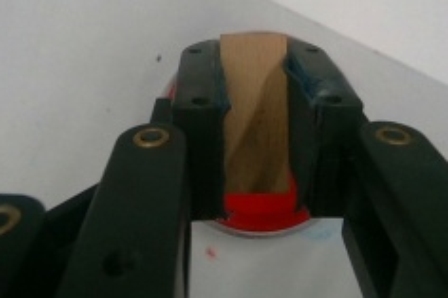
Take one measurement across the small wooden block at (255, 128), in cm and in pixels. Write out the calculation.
Actual span ≈ 4.0 cm
Opposite edges: (253, 33), (257, 192)
Span in pixels = √((257 - 253)² + (192 - 33)²) = 159 px
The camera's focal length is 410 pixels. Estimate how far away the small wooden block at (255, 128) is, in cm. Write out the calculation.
Depth = focal length · actual span / span in pixels = 410 · 4.0 / 159 = 10.3 cm
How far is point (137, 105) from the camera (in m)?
0.177
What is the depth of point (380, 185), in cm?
6.9
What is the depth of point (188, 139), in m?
0.083
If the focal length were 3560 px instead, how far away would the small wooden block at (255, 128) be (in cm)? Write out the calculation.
Depth = focal length · actual span / span in pixels = 3560 · 4.0 / 159 = 89.6 cm
